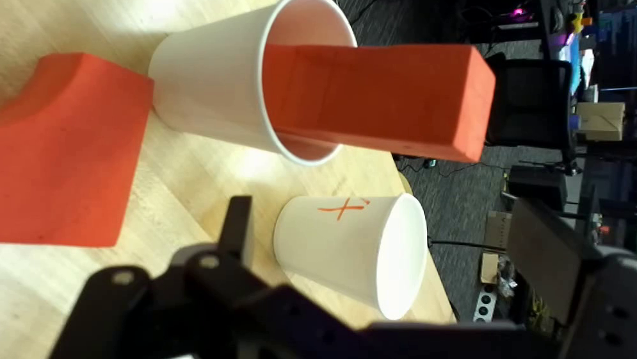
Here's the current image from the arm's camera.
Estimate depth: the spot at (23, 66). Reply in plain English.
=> Around 19.4 cm.
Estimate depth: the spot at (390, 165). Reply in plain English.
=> Around 47.6 cm.
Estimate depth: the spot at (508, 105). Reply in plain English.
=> Around 273.4 cm.
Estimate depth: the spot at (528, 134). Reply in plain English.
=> Around 264.7 cm.
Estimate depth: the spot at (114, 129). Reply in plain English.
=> Around 19.1 cm.
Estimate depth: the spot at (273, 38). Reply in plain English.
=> Around 23.7 cm.
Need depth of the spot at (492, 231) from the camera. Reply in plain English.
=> About 500.4 cm.
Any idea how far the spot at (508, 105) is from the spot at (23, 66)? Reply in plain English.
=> Straight line: 284.0 cm.
